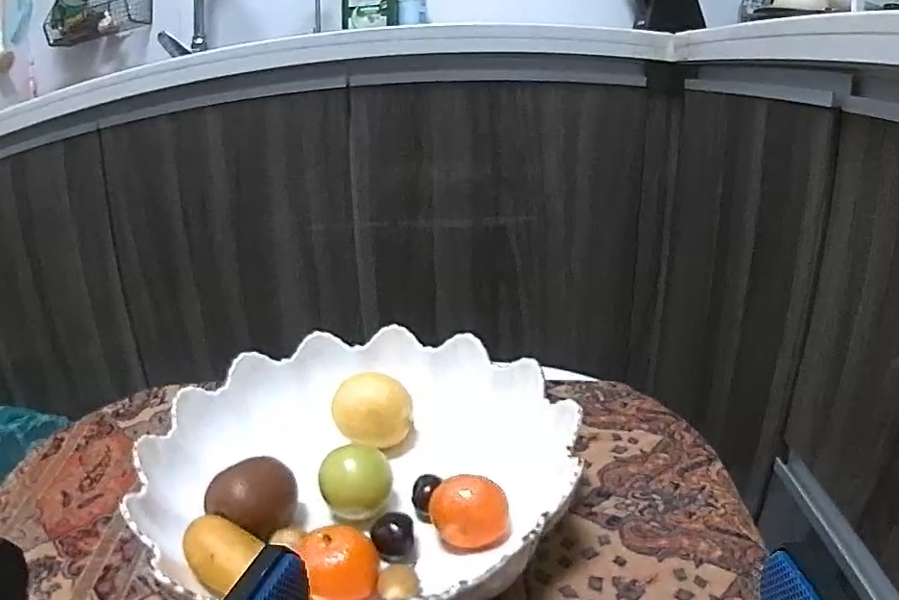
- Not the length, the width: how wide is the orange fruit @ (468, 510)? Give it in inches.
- 1.8 in
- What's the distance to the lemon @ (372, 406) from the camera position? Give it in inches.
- Depth: 15.6 in.
